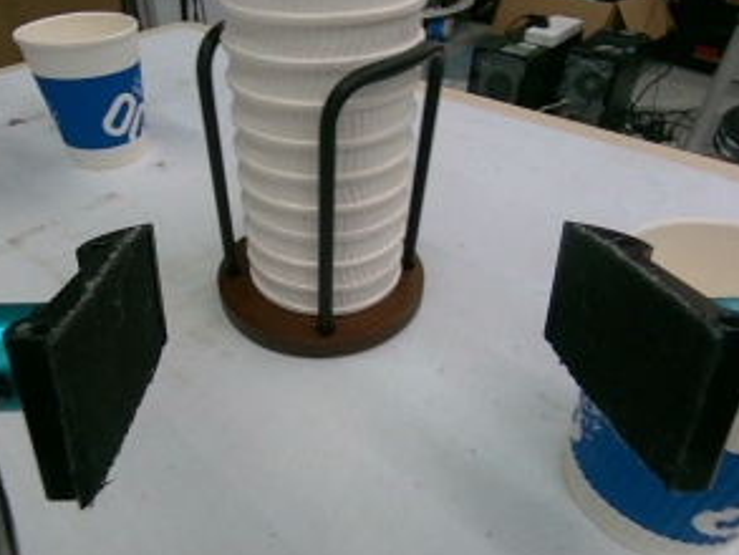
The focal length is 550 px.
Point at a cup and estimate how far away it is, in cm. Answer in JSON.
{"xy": [99, 74], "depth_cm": 35.5}
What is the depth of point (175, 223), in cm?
34.3
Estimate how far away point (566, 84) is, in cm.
162.3
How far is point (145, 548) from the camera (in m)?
0.187
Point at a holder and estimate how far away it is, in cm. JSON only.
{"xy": [288, 331], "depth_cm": 25.2}
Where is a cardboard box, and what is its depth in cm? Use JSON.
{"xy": [636, 13], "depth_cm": 220.5}
